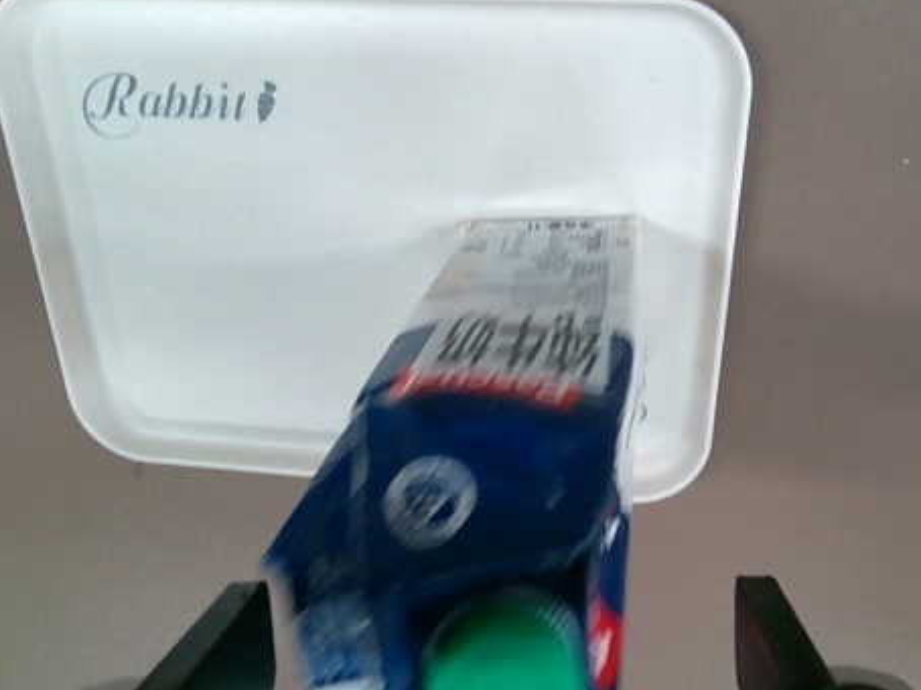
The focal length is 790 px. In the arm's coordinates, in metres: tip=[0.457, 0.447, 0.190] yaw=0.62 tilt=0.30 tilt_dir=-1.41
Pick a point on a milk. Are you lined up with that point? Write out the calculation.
Milk: pixel (514, 427)
Spot straight below the gripper: (505, 591)
Gap right in the image: about -0.001 m
Gap up in the image: about 0.028 m
Image right, in the arm's axes = (cos(yaw), sin(yaw)) = (cos(0.62), sin(0.62)) = (0.814, 0.581)
Image up, in the arm's axes = (-sin(yaw), cos(yaw)) = (-0.581, 0.814)
Move = gap right * image right + gap up * image up = -0.001 * (0.814, 0.581) + 0.028 * (-0.581, 0.814) = (-0.017, 0.022) m
Target = tip + move = (0.457, 0.447) + (-0.017, 0.022) = (0.440, 0.469) m
Length of the move = sqrt((-0.017)^2 + 0.022^2) = 0.028 m
Lined up (within 0.02 m)? 0.028 >= 0.02, so no
